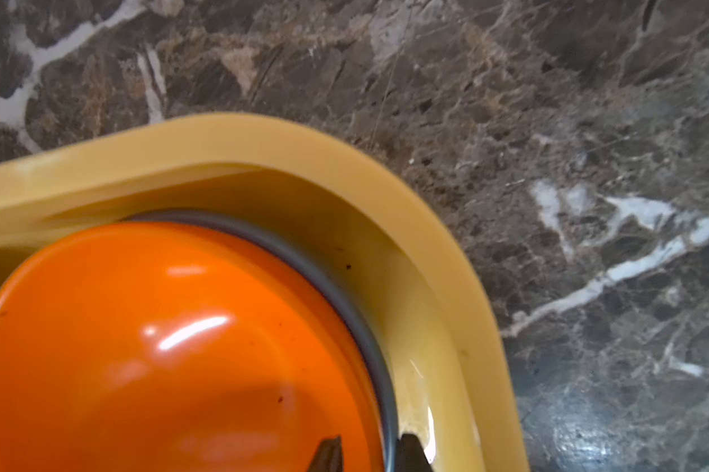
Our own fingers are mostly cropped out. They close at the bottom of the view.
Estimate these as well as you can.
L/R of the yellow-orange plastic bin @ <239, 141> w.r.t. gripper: left
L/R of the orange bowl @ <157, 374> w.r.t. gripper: left
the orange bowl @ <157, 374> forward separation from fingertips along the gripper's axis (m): 0.03
